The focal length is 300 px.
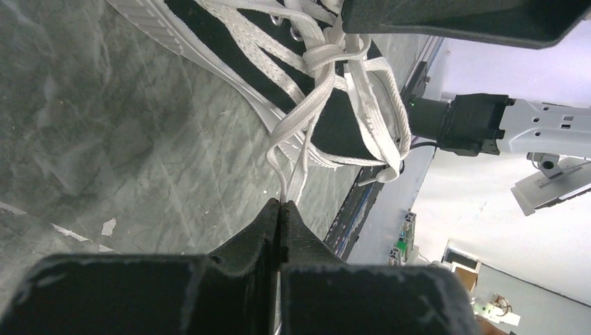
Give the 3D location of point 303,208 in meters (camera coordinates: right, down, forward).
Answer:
(0.009, 0.040, 0.306)

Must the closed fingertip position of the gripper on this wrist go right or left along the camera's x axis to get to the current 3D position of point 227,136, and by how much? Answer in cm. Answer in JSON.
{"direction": "left", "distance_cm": 3.6}

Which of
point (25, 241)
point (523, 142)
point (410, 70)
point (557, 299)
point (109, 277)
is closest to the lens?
point (109, 277)

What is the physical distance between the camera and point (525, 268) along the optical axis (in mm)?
2041

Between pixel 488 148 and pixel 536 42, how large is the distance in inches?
14.06

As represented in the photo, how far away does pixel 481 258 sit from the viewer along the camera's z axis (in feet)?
7.370

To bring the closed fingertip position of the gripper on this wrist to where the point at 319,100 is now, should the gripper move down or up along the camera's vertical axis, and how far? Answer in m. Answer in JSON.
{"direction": "up", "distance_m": 0.048}

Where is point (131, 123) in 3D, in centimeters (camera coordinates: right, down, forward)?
(-7.4, -2.1, 13.6)

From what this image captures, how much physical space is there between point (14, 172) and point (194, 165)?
79 millimetres

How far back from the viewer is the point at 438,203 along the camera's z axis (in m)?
1.760

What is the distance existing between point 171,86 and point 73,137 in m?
0.048

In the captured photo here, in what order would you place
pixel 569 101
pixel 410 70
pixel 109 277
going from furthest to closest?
1. pixel 569 101
2. pixel 410 70
3. pixel 109 277

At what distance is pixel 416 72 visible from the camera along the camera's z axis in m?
0.505

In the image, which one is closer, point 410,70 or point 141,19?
point 141,19

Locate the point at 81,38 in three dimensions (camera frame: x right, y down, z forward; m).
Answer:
(-0.080, -0.049, 0.111)

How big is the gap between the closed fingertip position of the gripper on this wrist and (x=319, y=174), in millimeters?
168

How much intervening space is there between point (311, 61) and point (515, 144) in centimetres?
38.5

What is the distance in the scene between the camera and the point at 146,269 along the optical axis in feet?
0.110

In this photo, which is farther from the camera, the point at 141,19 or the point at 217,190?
the point at 217,190

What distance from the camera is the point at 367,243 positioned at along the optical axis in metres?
0.571

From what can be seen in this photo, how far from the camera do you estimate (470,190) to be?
1.473m

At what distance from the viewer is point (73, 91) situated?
4.47 inches

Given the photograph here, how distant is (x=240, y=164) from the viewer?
206mm

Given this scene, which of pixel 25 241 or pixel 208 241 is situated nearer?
pixel 25 241

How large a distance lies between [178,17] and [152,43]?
1.39 inches

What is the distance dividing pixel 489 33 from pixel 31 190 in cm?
17.9

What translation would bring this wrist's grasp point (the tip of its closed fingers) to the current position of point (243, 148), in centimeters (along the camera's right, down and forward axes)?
(-2.8, -3.2, 5.5)
